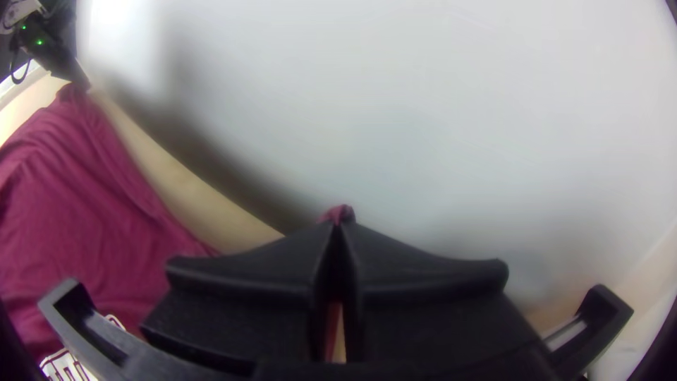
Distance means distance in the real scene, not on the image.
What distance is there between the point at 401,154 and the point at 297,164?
137 millimetres

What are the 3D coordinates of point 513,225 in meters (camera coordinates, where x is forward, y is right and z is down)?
(0.249, 0.227, 0.083)

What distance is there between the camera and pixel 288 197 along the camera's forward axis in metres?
0.355

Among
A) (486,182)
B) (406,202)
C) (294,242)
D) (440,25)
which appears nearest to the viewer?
(294,242)

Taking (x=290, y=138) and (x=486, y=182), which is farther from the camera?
(x=290, y=138)

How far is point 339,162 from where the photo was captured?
0.293 metres

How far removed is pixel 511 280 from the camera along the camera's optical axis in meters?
0.298

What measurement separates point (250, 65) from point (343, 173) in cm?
17.7

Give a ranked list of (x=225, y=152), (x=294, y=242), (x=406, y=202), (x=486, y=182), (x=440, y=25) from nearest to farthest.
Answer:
(x=294, y=242)
(x=440, y=25)
(x=486, y=182)
(x=406, y=202)
(x=225, y=152)

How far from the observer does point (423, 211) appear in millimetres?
288

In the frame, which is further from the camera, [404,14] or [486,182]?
[486,182]

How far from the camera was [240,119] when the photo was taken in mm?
315

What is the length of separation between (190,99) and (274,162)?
185 millimetres

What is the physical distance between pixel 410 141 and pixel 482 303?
22.3 centimetres

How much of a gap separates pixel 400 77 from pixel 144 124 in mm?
567

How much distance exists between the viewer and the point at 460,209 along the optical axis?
26.6 centimetres

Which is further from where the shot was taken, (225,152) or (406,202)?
(225,152)

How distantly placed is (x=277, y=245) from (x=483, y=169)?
24.3 cm

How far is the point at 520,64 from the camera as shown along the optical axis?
0.163 m

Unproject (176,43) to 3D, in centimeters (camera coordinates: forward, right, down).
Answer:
(28.9, -26.0, -19.0)

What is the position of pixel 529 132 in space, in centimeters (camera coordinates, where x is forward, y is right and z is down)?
(19.0, 19.4, -3.0)

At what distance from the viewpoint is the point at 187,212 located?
0.663 ft

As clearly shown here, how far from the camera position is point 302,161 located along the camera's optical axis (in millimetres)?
312
